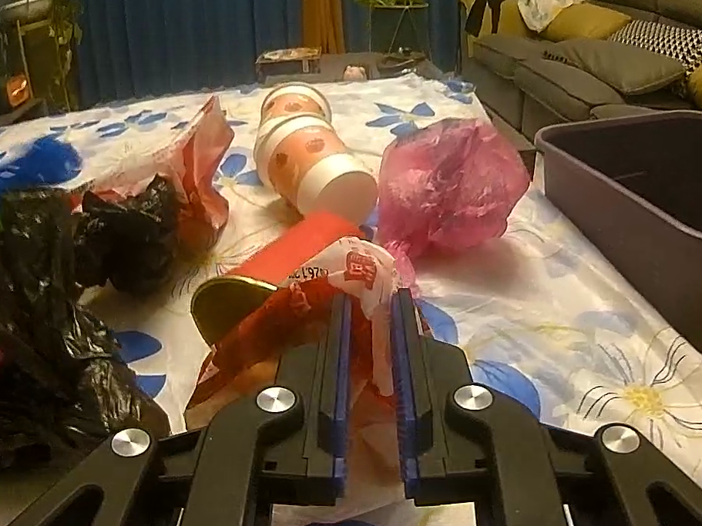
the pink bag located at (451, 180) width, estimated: 102 millimetres
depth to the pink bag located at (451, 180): 296 millimetres
